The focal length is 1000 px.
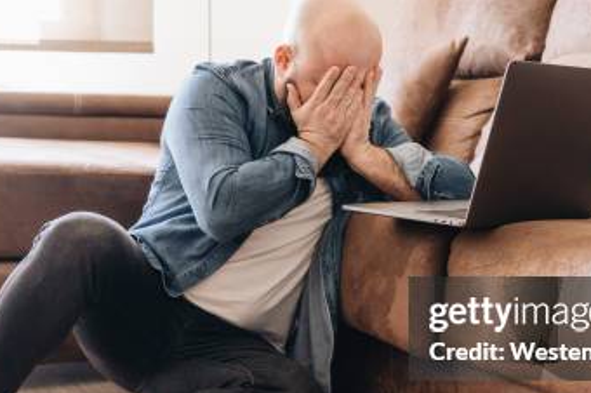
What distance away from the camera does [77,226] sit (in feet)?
5.00

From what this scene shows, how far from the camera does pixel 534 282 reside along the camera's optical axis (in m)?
1.32

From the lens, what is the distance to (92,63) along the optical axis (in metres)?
4.29

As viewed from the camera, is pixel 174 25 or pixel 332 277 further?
pixel 174 25

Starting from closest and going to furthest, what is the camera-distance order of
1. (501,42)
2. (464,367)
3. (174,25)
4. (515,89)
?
(515,89) < (464,367) < (501,42) < (174,25)

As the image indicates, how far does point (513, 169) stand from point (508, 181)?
0.07 ft

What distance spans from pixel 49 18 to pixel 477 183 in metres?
3.18

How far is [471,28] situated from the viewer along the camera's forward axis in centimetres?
237

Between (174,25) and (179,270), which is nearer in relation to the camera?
(179,270)

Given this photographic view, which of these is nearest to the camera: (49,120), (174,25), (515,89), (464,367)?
(515,89)

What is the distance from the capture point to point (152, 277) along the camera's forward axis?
1622mm

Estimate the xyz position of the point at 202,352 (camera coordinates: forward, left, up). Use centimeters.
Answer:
(164, 15, -26)

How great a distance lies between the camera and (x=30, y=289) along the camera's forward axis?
1479mm

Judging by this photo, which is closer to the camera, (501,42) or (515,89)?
(515,89)

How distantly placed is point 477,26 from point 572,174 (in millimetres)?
943

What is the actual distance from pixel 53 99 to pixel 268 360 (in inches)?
59.6

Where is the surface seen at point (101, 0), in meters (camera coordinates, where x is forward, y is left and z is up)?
(4.25, 0.82, 0.82)

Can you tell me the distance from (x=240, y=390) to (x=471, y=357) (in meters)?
0.37

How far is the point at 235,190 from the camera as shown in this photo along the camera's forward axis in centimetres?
151

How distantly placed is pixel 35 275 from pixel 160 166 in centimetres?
35

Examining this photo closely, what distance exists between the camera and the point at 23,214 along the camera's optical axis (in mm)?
2027

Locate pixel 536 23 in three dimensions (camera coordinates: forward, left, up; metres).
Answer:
(2.27, -0.54, 0.39)

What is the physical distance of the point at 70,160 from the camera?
6.98ft
